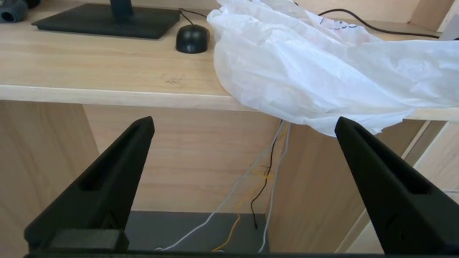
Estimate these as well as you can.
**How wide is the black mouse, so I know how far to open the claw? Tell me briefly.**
About 5.0 centimeters, judging by the image.

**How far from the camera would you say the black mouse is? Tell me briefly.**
Looks like 35.7 centimeters.

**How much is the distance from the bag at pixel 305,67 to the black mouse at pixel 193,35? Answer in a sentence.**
It comes to 21.6 centimeters.

